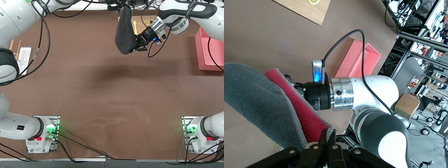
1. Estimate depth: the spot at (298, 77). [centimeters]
Approximately 68.1 cm.
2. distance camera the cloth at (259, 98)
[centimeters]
Approximately 19.7 cm.
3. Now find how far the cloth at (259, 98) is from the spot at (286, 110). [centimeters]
Approximately 4.9 cm.
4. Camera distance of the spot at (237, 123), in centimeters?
Approximately 57.5 cm.
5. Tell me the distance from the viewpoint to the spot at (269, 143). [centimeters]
Approximately 76.9 cm.
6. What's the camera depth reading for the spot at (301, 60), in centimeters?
Approximately 64.3 cm.
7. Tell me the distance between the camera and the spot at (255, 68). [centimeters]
Approximately 51.2 cm.
